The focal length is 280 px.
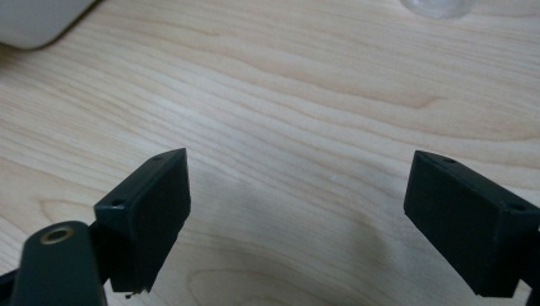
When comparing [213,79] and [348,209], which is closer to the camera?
[348,209]

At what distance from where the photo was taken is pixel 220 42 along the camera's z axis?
0.17 m

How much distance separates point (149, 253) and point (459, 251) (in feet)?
0.26

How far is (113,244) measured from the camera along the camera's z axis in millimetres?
63

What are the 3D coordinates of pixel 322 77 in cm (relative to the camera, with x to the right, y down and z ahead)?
(3.0, -4.3, 15.5)

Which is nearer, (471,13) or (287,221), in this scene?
(287,221)

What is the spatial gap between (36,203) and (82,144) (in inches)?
1.26

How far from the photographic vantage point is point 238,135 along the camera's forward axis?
0.14 metres

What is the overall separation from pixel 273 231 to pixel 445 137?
0.10 m

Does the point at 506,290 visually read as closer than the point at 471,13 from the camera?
Yes

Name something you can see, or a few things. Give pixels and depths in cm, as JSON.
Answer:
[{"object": "white tray", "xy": [32, 22], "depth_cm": 15.7}]

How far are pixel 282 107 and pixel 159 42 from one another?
0.09m

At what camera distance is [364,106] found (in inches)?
5.69

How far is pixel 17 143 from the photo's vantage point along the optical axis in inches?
5.38

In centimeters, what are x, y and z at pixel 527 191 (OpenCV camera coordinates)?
(11.3, 1.7, 12.0)

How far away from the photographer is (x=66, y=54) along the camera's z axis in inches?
6.63

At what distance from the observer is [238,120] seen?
0.463 ft

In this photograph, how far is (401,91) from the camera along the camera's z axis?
0.490 feet
